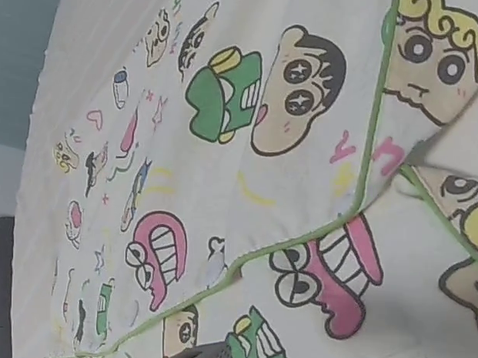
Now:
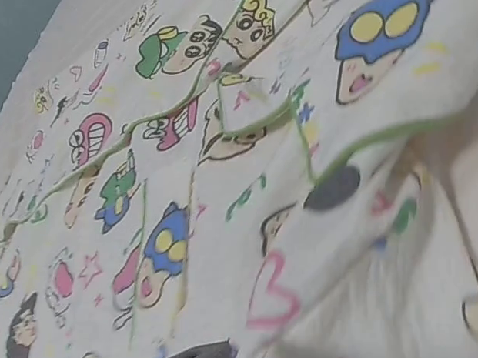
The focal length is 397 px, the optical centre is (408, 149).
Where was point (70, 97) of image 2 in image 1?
[99, 154]
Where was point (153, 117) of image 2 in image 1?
[275, 247]
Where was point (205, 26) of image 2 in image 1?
[304, 48]
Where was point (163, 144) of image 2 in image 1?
[335, 322]
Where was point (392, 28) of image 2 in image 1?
out of view
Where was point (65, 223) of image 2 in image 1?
out of view
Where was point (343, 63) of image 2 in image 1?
out of view
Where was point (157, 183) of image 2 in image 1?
out of view
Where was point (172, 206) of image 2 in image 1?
out of view
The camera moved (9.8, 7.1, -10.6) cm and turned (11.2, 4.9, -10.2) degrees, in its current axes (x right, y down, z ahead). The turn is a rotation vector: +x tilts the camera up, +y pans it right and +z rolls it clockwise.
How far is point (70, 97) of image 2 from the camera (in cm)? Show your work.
Match in image 1: (99, 154)
Lens distortion: too large to triangulate
Depth ≈ 38.3 cm
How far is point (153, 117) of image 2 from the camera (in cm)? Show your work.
Match in image 1: (275, 247)
Lens distortion: too large to triangulate
Depth ≈ 23.1 cm
